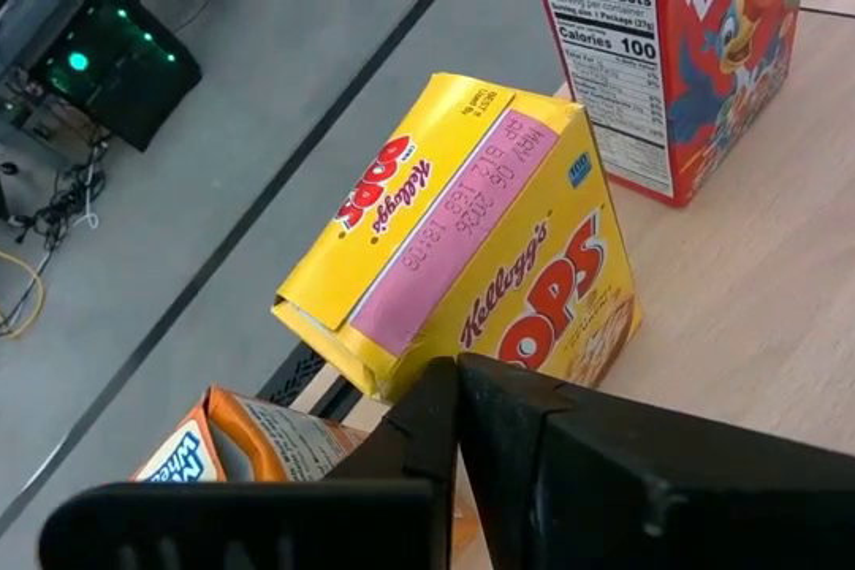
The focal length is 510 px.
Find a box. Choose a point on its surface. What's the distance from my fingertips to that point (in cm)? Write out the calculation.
Where the fingertips would meet: at (452, 380), depth: about 11.0 cm
Box: at (466, 258), depth: about 10.2 cm
Ahead = object depth - fingertip depth = 10.2 - 11.0 = -0.8 cm
Right of the fingertips: about 0.2 cm
Down from the fingertips: about -2.5 cm
Straight-line distance = sqrt(ahead^2 + right^2 + down^2) = sqrt((-0.8)^2 + 0.2^2 + (-2.5)^2) = 2.6 cm
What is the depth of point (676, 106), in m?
0.158
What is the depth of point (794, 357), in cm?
16.6
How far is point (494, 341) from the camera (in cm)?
11.9
